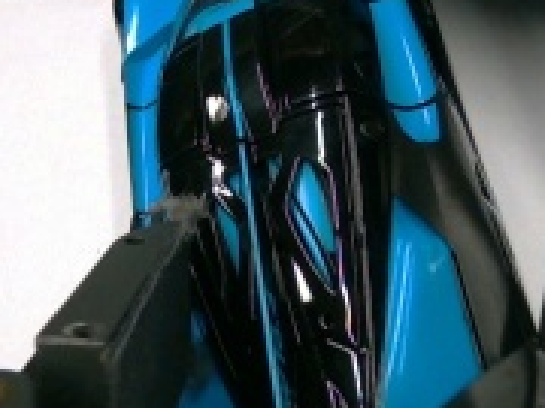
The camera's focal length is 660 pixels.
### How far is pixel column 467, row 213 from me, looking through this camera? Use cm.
8.6 centimetres

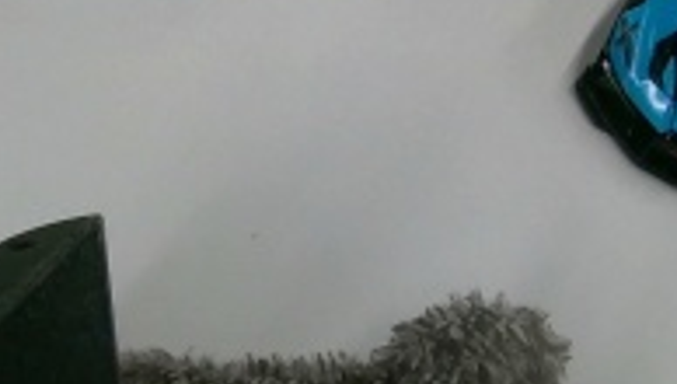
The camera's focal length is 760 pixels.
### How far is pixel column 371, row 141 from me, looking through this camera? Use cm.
21.4 centimetres

